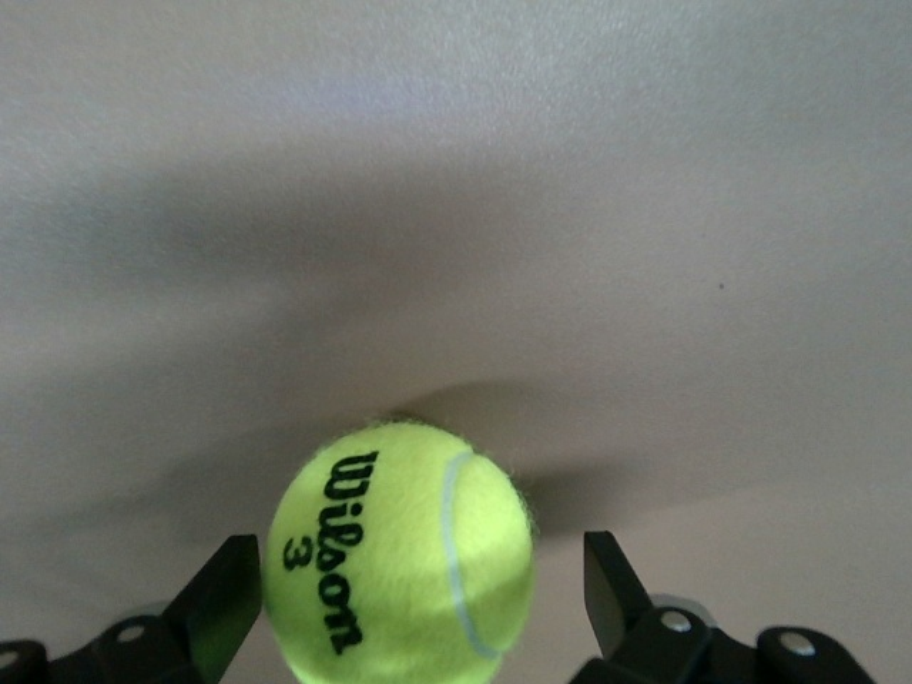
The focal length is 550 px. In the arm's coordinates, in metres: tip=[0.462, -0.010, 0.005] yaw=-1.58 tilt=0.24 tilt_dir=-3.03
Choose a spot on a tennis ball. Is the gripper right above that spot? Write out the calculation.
Tennis ball: pixel (396, 563)
Spot straight below the gripper: (423, 517)
Error right in the image ≈ -0.003 m
Error up in the image ≈ 0.029 m, after correcting for the viewing angle (in raw pixels, the point is below the landing spot)
Image right, in the arm's axes = (cos(yaw), sin(yaw)) = (cos(-1.58), sin(-1.58)) = (-0.009, -1.000)
Image up, in the arm's axes = (-sin(yaw), cos(yaw)) = (1.000, -0.009)
Move = error right × image right + error up × image up = -0.003 × (-0.009, -1.000) + 0.029 × (1.000, -0.009) = (0.029, 0.003) m
New position = tip + move = (0.462, -0.010) + (0.029, 0.003) = (0.491, -0.007) m
Distance to move = √(0.029² + 0.003²) = 0.029 m
Lined up (within 0.02 m)? 0.029 ≥ 0.02, so no
